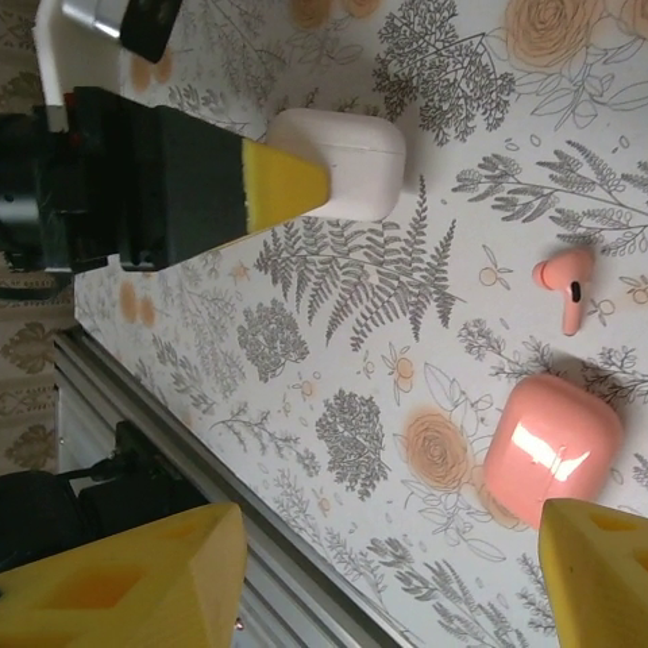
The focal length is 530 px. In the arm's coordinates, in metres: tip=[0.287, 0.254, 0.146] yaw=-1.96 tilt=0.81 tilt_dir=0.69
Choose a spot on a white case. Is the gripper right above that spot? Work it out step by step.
White case: at (343, 162)
Going straight down, the gripper lands at: (640, 394)
Offset right in the picture ≈ -0.103 m
Offset up in the picture ≈ 0.092 m
Picture right, in the arm's axes = (cos(yaw), sin(yaw)) = (cos(-1.96), sin(-1.96)) = (-0.379, -0.925)
Picture up, in the arm's axes = (-sin(yaw), cos(yaw)) = (0.925, -0.379)
Move = offset right · picture right + offset up · picture up = -0.103 · (-0.379, -0.925) + 0.092 · (0.925, -0.379) = (0.124, 0.060) m
Goal = tip + move = (0.287, 0.254) + (0.124, 0.060) = (0.411, 0.314) m
Length of the move = √(0.124² + 0.060²) = 0.138 m
Lined up (within 0.02 m)? 0.138 ≥ 0.02, so no
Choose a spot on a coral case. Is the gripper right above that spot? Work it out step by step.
Coral case: at (551, 452)
Going straight down, the gripper lands at: (640, 394)
Offset right in the picture ≈ -0.024 m
Offset up in the picture ≈ -0.022 m
Picture right, in the arm's axes = (cos(yaw), sin(yaw)) = (cos(-1.96), sin(-1.96)) = (-0.379, -0.925)
Picture up, in the arm's axes = (-sin(yaw), cos(yaw)) = (0.925, -0.379)
Move = offset right · picture right + offset up · picture up = -0.024 · (-0.379, -0.925) + (-0.022) · (0.925, -0.379) = (-0.011, 0.031) m
Goal = tip + move = (0.287, 0.254) + (-0.011, 0.031) = (0.276, 0.285) m
Length of the move = √((-0.011)² + 0.031²) = 0.033 m
Lined up (within 0.02 m)? 0.033 ≥ 0.02, so no
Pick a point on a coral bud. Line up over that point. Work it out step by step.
Coral bud: at (569, 286)
Going straight down, the gripper lands at: (640, 394)
Offset right in the picture ≈ -0.019 m
Offset up in the picture ≈ 0.040 m
Picture right, in the arm's axes = (cos(yaw), sin(yaw)) = (cos(-1.96), sin(-1.96)) = (-0.379, -0.925)
Picture up, in the arm's axes = (-sin(yaw), cos(yaw)) = (0.925, -0.379)
Move = offset right · picture right + offset up · picture up = -0.019 · (-0.379, -0.925) + 0.040 · (0.925, -0.379) = (0.044, 0.002) m
Goal = tip + move = (0.287, 0.254) + (0.044, 0.002) = (0.331, 0.256) m
Length of the move = √(0.044² + 0.002²) = 0.044 m
Lined up before moving (within 0.02 m)? 0.044 ≥ 0.02, so no
